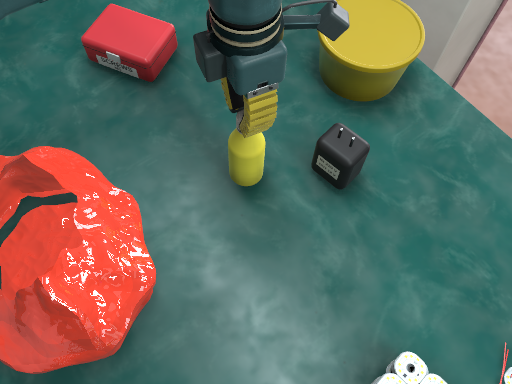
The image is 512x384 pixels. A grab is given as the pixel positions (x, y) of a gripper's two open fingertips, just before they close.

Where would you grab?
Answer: [[318, 129], [367, 166]]

